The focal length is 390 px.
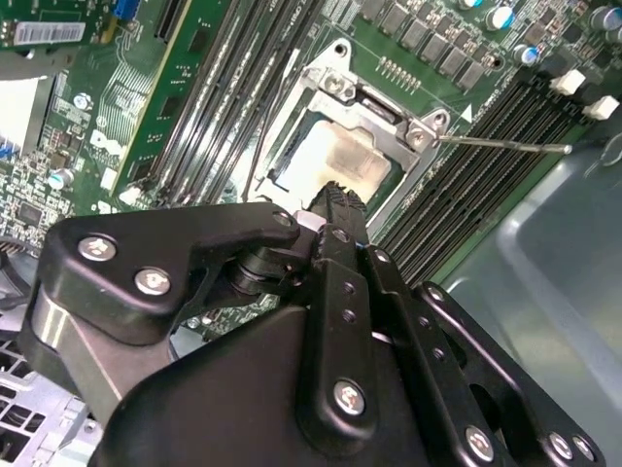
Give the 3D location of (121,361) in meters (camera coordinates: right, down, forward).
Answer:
(-0.031, 0.022, 0.064)

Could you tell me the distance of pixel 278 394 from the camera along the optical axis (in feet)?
0.213

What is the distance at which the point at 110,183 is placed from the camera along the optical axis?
7.99 inches

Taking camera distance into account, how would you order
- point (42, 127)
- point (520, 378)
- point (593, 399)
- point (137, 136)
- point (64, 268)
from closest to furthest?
point (64, 268) → point (520, 378) → point (593, 399) → point (137, 136) → point (42, 127)

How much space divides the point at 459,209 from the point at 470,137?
38 mm

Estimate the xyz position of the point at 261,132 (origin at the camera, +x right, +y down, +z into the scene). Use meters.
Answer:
(-0.023, -0.047, 0.185)

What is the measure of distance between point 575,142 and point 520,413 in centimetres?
15.0

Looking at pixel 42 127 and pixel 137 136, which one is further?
pixel 42 127

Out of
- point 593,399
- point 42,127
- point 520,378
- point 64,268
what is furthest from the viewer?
point 42,127

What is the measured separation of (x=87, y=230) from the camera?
7.1cm

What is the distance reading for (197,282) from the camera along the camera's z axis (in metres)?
0.094

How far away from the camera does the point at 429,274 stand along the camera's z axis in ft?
0.725

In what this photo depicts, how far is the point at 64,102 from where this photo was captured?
0.184 metres

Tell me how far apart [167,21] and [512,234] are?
191mm

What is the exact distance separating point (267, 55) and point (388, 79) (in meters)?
0.055

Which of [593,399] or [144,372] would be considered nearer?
[144,372]

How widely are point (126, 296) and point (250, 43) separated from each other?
138 millimetres

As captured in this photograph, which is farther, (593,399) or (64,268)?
(593,399)

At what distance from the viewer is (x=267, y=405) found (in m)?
0.062

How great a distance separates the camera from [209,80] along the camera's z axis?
0.173 metres

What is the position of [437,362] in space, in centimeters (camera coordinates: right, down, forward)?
(2.7, 2.8, 8.1)

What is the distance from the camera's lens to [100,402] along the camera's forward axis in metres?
0.062
